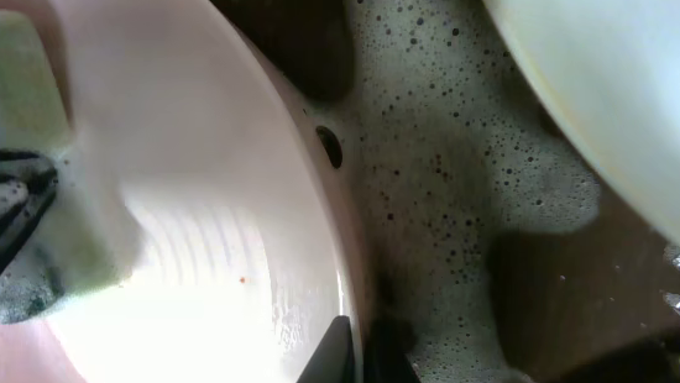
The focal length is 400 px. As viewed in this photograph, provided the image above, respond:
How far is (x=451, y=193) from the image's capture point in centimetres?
8.4

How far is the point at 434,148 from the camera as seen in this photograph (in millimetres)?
84

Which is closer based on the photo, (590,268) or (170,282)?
(590,268)

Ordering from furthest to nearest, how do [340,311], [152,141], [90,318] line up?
[90,318] → [152,141] → [340,311]

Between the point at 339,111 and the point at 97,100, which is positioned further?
the point at 97,100

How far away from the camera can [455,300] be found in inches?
3.48

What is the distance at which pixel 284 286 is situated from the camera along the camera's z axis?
0.348ft

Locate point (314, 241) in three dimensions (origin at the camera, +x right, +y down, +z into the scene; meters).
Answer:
(-0.006, 0.012, 0.099)

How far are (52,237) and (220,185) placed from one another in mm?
69

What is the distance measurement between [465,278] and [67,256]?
0.132 meters

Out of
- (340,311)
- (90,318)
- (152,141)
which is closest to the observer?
(340,311)

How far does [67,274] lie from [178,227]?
5.4 cm

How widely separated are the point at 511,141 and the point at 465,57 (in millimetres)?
19

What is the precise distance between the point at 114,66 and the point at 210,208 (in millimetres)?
52

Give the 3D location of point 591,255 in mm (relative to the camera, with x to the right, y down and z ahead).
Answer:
(48, 12, 74)

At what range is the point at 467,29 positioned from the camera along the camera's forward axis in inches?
3.02

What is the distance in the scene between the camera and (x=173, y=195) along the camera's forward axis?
120 millimetres

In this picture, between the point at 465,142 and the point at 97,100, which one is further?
the point at 97,100

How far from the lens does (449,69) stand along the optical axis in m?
0.079

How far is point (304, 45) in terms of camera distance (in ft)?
0.308

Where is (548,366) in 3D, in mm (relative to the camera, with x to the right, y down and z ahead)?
(44, 37, 82)

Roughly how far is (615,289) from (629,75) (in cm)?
4.1

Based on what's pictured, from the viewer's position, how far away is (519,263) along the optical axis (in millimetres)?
80
